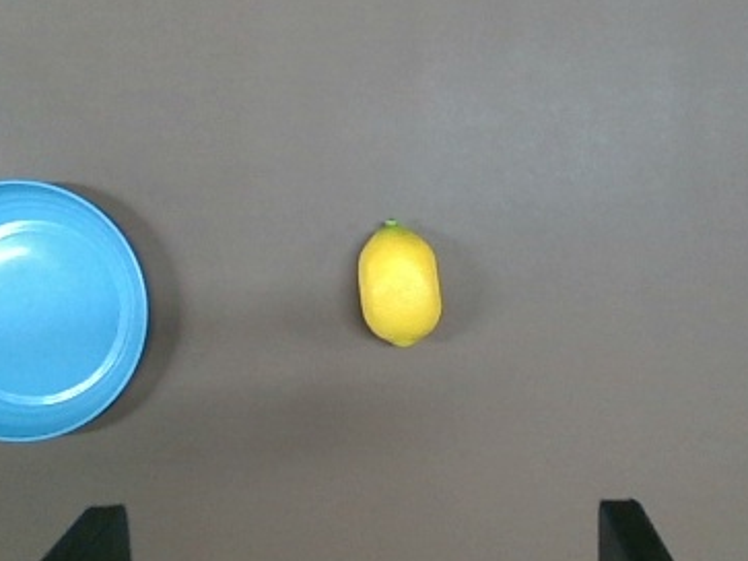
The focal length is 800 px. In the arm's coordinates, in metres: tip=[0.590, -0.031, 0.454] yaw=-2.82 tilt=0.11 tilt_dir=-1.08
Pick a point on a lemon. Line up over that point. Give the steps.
Lemon: at (398, 265)
Where the gripper would land: (409, 302)
Error right in the picture ≈ -0.007 m
Error up in the picture ≈ 0.027 m
Picture right, in the arm's axes = (cos(yaw), sin(yaw)) = (cos(-2.82), sin(-2.82)) = (-0.949, -0.316)
Picture up, in the arm's axes = (-sin(yaw), cos(yaw)) = (0.316, -0.949)
Move = error right * picture right + error up * picture up = -0.007 * (-0.949, -0.316) + 0.027 * (0.316, -0.949) = (0.015, -0.023) m
New position = tip + move = (0.590, -0.031) + (0.015, -0.023) = (0.605, -0.054) m
Length of the move = sqrt(0.015^2 + (-0.023)^2) = 0.027 m
Lined up already (within 0.02 m)? 0.027 >= 0.02, so no
